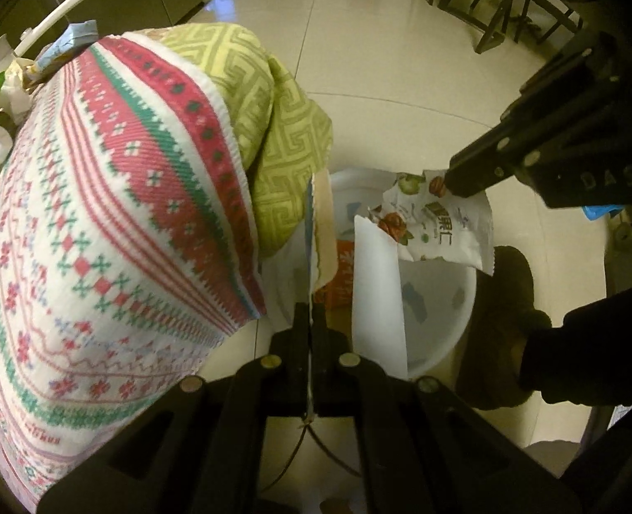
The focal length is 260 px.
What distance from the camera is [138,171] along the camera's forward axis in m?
0.07

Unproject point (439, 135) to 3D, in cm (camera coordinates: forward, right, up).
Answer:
(44.1, 26.0, 24.9)

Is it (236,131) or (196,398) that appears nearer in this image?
(196,398)

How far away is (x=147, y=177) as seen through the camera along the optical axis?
0.07 metres

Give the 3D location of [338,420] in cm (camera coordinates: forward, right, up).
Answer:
(33.1, 3.6, -25.1)

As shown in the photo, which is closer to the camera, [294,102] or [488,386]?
[294,102]

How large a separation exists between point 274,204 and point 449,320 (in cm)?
17.4

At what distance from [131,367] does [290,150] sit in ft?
0.50

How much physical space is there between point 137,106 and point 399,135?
475mm

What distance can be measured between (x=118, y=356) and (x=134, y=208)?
0.247ft

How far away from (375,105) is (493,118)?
1.112 feet

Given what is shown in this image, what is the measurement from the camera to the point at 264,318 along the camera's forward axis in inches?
14.11

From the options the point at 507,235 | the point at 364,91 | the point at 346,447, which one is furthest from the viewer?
the point at 364,91

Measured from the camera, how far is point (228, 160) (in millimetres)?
98

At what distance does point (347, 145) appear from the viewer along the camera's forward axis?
432 mm

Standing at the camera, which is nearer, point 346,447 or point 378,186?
point 378,186

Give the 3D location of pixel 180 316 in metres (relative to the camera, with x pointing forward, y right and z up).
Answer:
(0.132, -0.080, -0.036)

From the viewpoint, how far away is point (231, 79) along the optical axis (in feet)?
0.26

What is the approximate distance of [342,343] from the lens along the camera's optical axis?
9.5 centimetres

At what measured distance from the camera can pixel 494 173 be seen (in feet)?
0.26

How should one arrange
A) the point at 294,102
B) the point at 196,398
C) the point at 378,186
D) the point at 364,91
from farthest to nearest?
the point at 364,91 > the point at 378,186 > the point at 294,102 > the point at 196,398

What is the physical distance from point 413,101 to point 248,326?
564mm

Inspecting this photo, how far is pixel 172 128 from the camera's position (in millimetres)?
72
